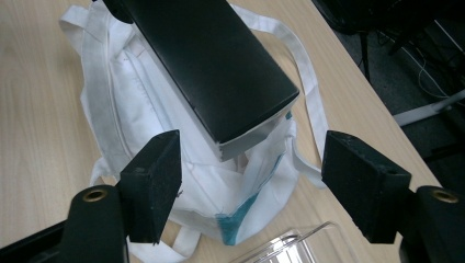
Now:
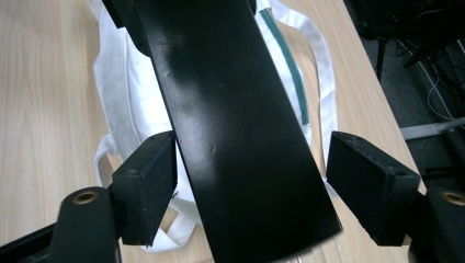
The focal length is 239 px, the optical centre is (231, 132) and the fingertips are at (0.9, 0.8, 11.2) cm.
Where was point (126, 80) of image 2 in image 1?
[113, 105]
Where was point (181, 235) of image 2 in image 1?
[186, 247]
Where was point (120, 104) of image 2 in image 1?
[109, 129]
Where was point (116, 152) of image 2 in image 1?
[110, 173]
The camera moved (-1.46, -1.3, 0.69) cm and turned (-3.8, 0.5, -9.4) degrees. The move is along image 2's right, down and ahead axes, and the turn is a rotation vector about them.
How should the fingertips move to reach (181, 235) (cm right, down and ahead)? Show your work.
In image 1: (186, 247)
Lens distortion: small
With the camera's turn undone = (186, 247) rotated by (3.8, -0.5, 9.4) degrees = (169, 220)
Shift in y = 220 − 235 = -15 px
Pixels from centre = 220 − 132 = 88 px
Depth = (focal length × move down − pixels from centre × move ahead) / shift = (239 × (-1.3) − 88 × 0.69) / (-15) = (-310.7 − 60.72) / (-15) = -371.42 / (-15) = 24.8 cm
Right of the camera = (x − centre x) × depth / focal length = (181 − 231) × 24.8 / 239 = -5.2 cm
Down from the camera = (y − centre y) × depth / focal length = (235 − 132) × 24.8 / 239 = 10.7 cm
Offset = (right, down, depth) − fingertips = (-5.2, 10.7, 24.8) − (0.9, 0.8, 11.2) = (-6.1, 9.9, 13.6) cm
Is that point where the fingertips would close? no
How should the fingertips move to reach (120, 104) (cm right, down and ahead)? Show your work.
In image 1: (109, 129)
Lens distortion: small
With the camera's turn undone = (109, 129) rotated by (3.8, -0.5, 9.4) degrees = (109, 93)
Shift in x = 109 − 120 = -11 px
Pixels from centre = 109 − 231 = -122 px
Depth = (focal length × move right − pixels from centre × move ahead) / shift = (239 × (-1.46) − (-122) × 0.69) / (-11) = (-348.94 − (-84.18)) / (-11) = -264.76 / (-11) = 24.1 cm
Right of the camera = (x − centre x) × depth / focal length = (120 − 231) × 24.1 / 239 = -11.2 cm
Down from the camera = (y − centre y) × depth / focal length = (104 − 132) × 24.1 / 239 = -2.8 cm
Offset = (right, down, depth) − fingertips = (-11.2, -2.8, 24.1) − (0.9, 0.8, 11.2) = (-12.1, -3.6, 12.9) cm
Is that point where the fingertips would close? no
